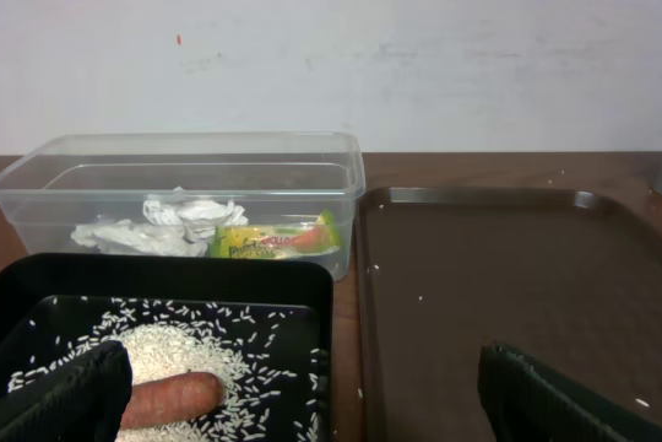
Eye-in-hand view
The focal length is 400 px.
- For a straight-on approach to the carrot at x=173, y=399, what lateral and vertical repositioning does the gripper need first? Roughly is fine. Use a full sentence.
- You point straight at the carrot at x=173, y=399 after moving 78 millimeters left and 129 millimeters down.
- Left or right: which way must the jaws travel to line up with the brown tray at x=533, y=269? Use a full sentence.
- Aligning the TCP with the brown tray at x=533, y=269 requires a shift to the right.
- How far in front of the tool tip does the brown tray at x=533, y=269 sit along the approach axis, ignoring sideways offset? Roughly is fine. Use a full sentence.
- The approach-axis offset between the TCP and the brown tray at x=533, y=269 is 245 millimeters.
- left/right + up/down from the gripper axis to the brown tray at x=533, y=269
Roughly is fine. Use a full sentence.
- Aligning the claw with the brown tray at x=533, y=269 in the end effector's frame takes 217 millimeters right and 132 millimeters down.
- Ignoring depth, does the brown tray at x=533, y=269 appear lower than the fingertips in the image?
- No.
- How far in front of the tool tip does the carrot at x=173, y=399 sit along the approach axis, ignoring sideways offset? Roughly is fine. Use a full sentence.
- The carrot at x=173, y=399 lies ahead of the gripper tips, along the gripper axis, by 96 millimeters.
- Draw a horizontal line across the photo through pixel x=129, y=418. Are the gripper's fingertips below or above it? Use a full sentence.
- In the photo, the gripper's fingertips are above pixel x=129, y=418.
